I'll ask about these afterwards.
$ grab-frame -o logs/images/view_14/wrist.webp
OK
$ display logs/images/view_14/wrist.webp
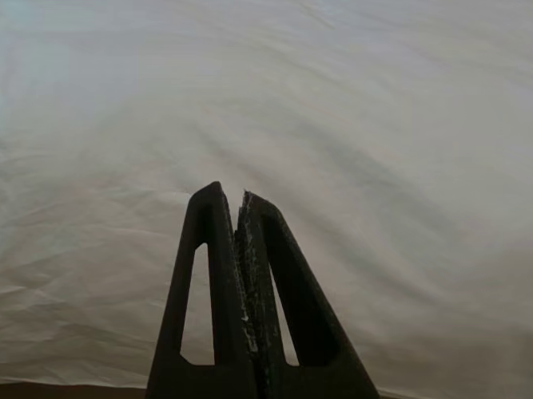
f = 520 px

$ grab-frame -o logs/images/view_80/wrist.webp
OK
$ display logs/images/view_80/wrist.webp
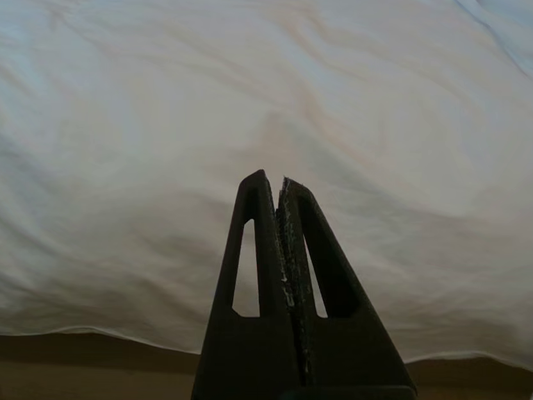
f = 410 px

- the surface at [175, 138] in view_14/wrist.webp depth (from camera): 0.378 m
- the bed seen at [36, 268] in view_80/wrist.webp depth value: 0.363 m
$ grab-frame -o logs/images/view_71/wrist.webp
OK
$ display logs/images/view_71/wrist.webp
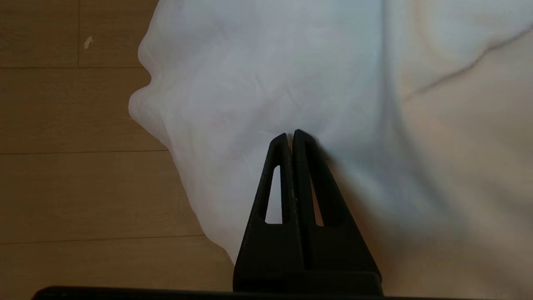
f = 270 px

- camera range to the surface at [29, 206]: 0.577 m
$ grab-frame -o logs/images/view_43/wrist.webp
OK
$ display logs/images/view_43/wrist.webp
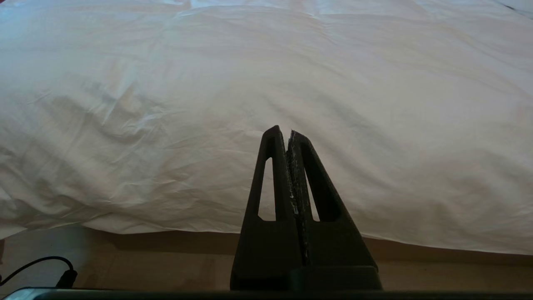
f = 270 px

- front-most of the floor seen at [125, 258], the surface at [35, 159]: the surface at [35, 159]
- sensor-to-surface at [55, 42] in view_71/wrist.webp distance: 0.597 m
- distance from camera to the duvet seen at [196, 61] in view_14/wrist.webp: 0.421 m
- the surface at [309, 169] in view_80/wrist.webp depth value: 0.364 m
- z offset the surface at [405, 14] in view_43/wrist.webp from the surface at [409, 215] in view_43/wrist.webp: 0.254 m
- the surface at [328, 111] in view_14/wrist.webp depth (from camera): 0.408 m
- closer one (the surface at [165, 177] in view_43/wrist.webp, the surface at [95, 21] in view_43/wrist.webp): the surface at [165, 177] in view_43/wrist.webp
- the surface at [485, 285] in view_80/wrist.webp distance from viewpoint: 0.362 m
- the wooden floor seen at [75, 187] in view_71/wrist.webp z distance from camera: 0.586 m
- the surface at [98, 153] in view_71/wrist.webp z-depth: 0.592 m
